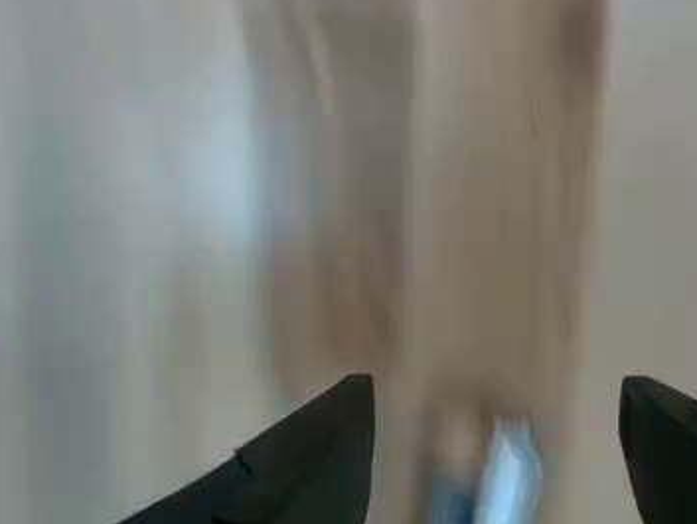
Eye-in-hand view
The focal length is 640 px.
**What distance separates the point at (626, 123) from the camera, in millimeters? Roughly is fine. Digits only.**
142

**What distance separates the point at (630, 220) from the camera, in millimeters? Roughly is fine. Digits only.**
145

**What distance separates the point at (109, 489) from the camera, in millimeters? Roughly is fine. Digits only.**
157

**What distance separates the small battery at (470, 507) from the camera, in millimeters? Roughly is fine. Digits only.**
154

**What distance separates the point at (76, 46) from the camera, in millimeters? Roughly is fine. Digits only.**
146

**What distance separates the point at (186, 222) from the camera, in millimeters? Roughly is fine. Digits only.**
149

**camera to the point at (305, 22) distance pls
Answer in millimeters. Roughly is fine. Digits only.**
143

